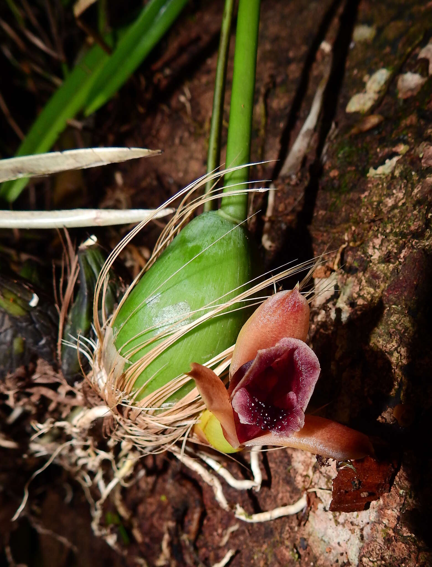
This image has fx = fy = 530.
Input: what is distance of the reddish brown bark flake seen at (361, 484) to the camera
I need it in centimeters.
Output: 10.1
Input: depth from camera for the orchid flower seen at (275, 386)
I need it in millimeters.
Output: 96
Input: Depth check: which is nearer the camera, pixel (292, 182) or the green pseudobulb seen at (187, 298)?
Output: green pseudobulb seen at (187, 298)
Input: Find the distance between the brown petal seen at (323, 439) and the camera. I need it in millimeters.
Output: 92
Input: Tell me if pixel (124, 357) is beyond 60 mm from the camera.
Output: Yes
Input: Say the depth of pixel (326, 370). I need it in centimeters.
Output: 11.8
